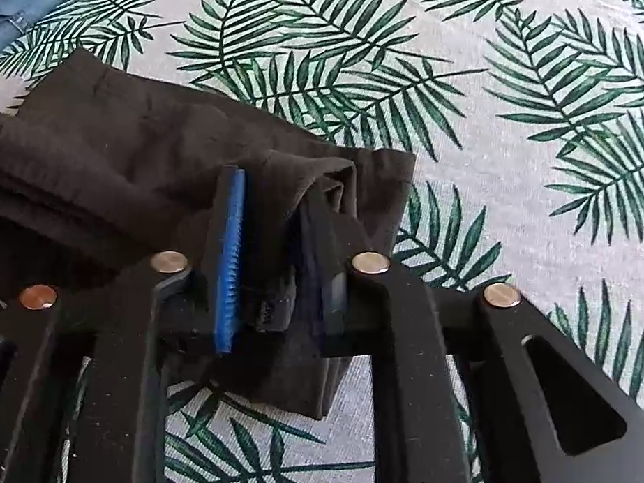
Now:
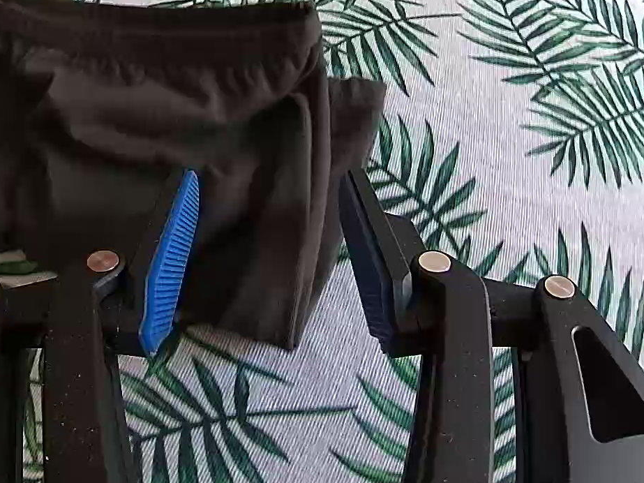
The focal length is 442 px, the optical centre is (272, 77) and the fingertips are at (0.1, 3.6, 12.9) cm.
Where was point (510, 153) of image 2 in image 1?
[536, 214]
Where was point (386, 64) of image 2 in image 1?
[414, 128]
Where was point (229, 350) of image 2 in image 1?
[265, 413]
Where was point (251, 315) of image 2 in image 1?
[285, 390]
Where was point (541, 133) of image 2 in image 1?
[566, 191]
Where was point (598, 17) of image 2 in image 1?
[623, 59]
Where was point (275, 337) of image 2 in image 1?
[306, 409]
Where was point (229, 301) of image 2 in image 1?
[263, 377]
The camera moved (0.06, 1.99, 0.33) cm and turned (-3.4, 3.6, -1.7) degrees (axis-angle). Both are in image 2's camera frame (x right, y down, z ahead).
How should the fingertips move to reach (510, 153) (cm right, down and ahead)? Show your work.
In image 1: (536, 214)
Lens distortion: too large to triangulate
Depth by eye ~ 16.1 cm
Right of the camera ~ 9.8 cm
Down from the camera ~ 3.1 cm
Offset = (right, down, depth) - fingertips = (9.8, 3.1, 16.1) - (0.1, 3.6, 12.9) = (9.7, -0.5, 3.2) cm
Between the fingers? no
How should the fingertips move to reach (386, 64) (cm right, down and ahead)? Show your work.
In image 1: (414, 128)
Lens distortion: small
Corrected for the turn = (414, 128) rotated by (3.4, -3.6, 1.7) degrees = (382, 105)
Shift in y = 105 - 64 = 41 px
Pixels from centre = 105 - 77 = 28 px
Depth = (focal length * move down - pixels from centre * move ahead) / shift = (442 * 1.99 - 28 * 0.33) / 41 = (879.58 - 9.24) / 41 = 870.34 / 41 = 21.2 cm
Right of the camera = (x - centre x) * depth / focal length = (386 - 272) * 21.2 / 442 = 5.5 cm
Down from the camera = (y - centre y) * depth / focal length = (64 - 77) * 21.2 / 442 = -0.6 cm
Offset = (right, down, depth) - fingertips = (5.5, -0.6, 21.2) - (0.1, 3.6, 12.9) = (5.4, -4.2, 8.3) cm
Between the fingers? no
